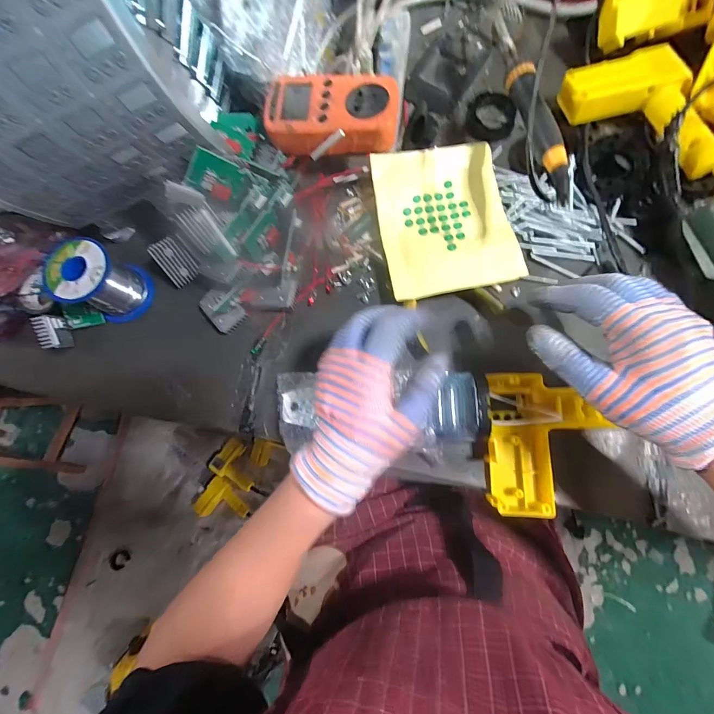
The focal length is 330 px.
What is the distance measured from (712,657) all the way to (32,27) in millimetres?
1706

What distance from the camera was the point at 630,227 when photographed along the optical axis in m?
0.339

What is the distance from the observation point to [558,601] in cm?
35.1

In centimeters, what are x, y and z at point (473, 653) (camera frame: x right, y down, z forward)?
(7.9, 20.2, 22.5)

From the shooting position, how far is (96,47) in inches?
7.93

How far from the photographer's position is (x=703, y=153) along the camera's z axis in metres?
0.302

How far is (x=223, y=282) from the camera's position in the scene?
330 mm

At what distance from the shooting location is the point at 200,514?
1.037m

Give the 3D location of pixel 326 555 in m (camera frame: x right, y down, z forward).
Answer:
(-0.036, 0.236, 0.391)

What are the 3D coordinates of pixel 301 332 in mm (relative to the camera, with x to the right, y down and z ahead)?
(-58, -26, 346)

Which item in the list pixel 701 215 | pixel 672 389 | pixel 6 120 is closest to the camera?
pixel 672 389

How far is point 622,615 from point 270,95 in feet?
4.706

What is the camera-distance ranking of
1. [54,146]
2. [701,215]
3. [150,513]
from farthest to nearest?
[150,513], [701,215], [54,146]

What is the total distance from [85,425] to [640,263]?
1.538 metres

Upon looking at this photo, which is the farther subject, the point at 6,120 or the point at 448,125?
the point at 448,125

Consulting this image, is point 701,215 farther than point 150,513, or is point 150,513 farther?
point 150,513

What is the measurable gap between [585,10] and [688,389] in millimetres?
468

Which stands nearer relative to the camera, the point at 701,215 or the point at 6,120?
the point at 6,120

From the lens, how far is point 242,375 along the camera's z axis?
0.345m

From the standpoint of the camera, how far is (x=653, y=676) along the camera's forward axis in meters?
0.904

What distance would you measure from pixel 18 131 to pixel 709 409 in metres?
0.466

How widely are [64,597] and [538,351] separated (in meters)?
1.640

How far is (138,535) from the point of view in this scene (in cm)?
114.9
